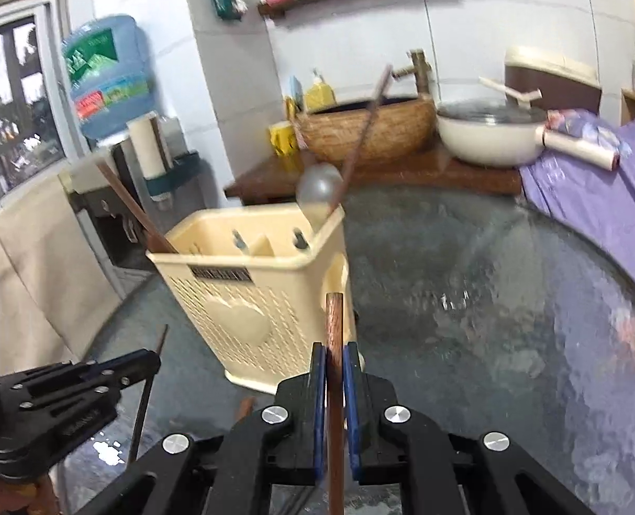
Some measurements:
How far from the camera would you say the surface at (122, 336) is?
=> 0.408 m
Camera distance of the surface at (73, 373)?
=> 0.165 m
closer to camera: the surface at (111, 384) or the surface at (126, 135)?
=> the surface at (111, 384)
